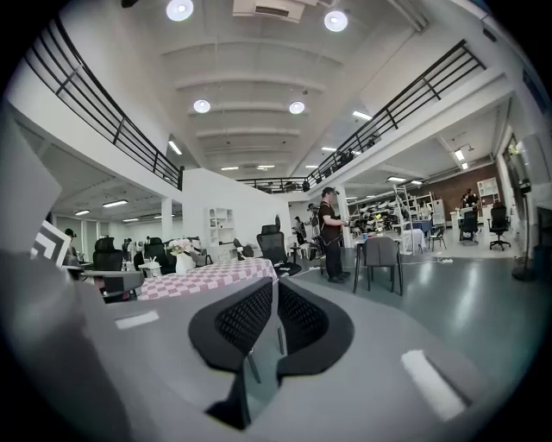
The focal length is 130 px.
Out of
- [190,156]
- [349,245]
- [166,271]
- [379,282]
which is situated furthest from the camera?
[190,156]

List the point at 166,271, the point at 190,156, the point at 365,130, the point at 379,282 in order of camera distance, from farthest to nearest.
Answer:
the point at 190,156
the point at 365,130
the point at 166,271
the point at 379,282

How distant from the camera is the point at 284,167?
23.480ft

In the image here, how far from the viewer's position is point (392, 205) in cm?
265.3

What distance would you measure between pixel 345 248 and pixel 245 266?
14.209 feet

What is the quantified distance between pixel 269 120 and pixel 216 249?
18.478ft

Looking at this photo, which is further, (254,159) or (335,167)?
(254,159)

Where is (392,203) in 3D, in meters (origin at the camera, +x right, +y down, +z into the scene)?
(3.046, -0.342, 2.686)

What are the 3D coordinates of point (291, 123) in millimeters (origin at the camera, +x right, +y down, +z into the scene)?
(761, -4315, 5218)

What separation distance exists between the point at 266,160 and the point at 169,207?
5.445 meters

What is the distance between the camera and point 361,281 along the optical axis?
5.803 ft

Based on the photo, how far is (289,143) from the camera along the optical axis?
640.0 cm

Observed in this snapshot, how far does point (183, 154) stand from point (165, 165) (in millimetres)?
2015

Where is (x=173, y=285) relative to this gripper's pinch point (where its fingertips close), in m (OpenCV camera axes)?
(-0.743, 0.460, 0.649)

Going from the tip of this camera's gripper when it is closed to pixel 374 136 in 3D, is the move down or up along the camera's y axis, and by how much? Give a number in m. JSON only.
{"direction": "up", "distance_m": 2.282}

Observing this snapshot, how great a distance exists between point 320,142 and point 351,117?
5.572ft

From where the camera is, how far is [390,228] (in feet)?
9.057

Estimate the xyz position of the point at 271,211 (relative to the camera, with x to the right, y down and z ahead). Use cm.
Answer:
(-12.2, -16.6, 467.8)

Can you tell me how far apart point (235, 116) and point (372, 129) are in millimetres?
5202

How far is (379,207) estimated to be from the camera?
10.260 feet

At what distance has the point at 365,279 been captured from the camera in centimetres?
181.2

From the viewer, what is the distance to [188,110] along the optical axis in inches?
150.78

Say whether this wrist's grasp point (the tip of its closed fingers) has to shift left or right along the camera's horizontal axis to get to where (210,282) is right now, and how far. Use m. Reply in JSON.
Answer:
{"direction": "left", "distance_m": 0.464}

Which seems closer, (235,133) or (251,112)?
(251,112)

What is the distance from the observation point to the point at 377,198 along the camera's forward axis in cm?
326.1

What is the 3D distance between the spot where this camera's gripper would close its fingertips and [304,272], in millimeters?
3081

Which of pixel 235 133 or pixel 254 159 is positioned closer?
pixel 235 133
